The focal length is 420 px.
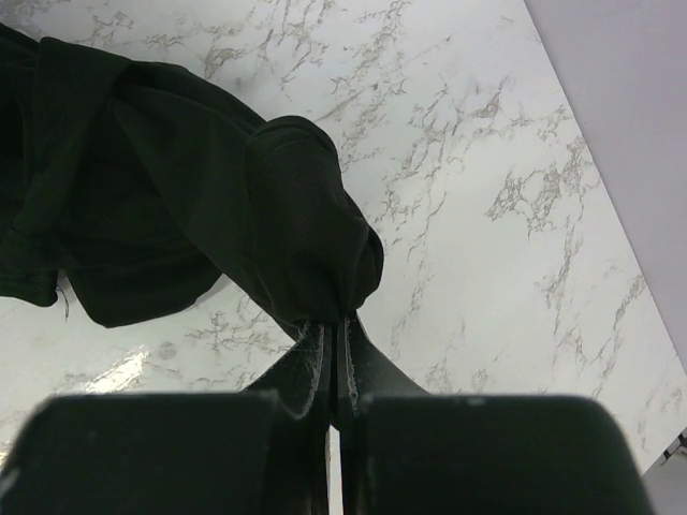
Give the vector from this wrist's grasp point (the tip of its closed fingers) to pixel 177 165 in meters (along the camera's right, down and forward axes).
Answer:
(-0.082, -0.068, 0.064)

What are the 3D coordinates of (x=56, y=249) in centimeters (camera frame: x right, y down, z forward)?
(-16.9, -0.5, 24.6)

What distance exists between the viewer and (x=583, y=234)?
0.421 m

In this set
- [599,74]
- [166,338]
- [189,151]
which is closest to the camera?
[189,151]

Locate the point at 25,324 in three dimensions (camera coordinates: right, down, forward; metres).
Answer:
(-0.207, 0.043, 0.271)

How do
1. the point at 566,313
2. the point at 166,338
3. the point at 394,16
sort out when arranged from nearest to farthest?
the point at 166,338
the point at 394,16
the point at 566,313

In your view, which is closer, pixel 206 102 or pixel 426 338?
pixel 206 102

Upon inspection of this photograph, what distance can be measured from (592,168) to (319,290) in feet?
1.321

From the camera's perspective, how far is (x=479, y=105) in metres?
0.372

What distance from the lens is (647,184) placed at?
39.1 cm

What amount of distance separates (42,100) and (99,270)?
10.1 cm

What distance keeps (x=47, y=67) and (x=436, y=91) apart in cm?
27.6

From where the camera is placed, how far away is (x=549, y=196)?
1.325 ft

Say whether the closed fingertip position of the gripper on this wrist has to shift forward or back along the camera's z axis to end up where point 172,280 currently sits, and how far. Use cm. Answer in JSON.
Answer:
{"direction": "forward", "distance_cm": 12.7}

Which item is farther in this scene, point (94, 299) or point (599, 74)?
point (599, 74)

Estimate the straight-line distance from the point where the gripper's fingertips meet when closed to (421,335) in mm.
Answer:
235

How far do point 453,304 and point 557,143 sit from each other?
0.620 feet

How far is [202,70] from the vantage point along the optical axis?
296mm

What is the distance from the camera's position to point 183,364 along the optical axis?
0.305 m

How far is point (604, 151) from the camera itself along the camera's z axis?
16.02 inches

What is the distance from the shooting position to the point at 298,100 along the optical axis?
0.319 m

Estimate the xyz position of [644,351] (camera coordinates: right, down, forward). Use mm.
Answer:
(338, 103, 462)

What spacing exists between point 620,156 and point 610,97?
0.194 feet

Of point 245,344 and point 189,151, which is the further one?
point 245,344

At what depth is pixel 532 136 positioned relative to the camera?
39.3cm

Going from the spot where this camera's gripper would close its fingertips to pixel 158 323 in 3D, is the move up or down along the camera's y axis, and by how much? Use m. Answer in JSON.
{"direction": "down", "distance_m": 0.026}

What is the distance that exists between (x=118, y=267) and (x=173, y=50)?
15.4cm
